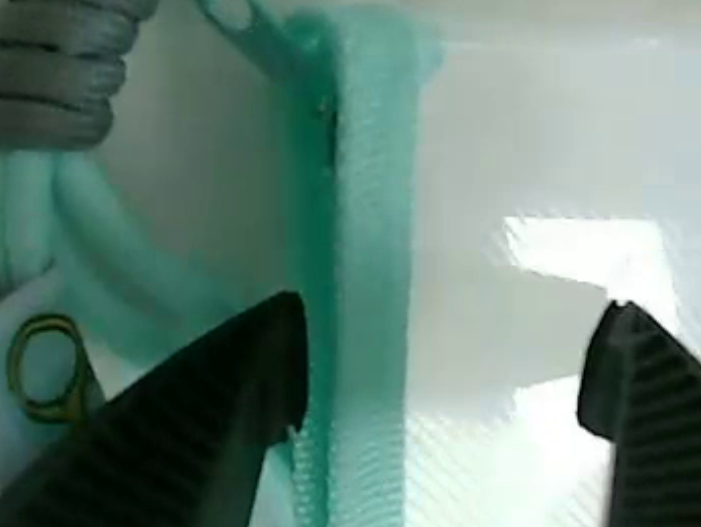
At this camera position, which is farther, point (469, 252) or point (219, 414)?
point (469, 252)

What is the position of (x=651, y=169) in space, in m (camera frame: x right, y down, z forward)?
(0.055, -0.017, 0.164)

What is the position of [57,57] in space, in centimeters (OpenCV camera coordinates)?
(-3.7, -2.6, 11.6)

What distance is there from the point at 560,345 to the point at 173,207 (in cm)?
7.4

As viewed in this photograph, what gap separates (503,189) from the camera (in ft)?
0.512

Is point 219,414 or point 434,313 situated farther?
point 434,313

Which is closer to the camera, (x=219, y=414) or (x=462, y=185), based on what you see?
(x=219, y=414)

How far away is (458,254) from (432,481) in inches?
1.61

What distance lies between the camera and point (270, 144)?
14.4cm

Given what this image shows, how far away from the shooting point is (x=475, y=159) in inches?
6.04

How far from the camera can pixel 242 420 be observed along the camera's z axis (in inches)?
4.41

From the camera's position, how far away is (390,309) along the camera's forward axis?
0.130m

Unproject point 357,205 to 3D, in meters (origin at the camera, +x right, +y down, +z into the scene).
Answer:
(0.001, -0.008, 0.125)

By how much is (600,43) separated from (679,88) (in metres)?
0.018

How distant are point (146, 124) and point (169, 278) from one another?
0.92 inches

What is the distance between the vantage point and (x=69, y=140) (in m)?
0.120

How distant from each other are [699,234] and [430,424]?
62 mm

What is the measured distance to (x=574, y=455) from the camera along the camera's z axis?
0.564ft

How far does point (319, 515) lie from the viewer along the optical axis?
0.458ft

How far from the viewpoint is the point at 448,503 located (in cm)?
16.5

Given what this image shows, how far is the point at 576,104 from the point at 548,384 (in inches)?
1.99
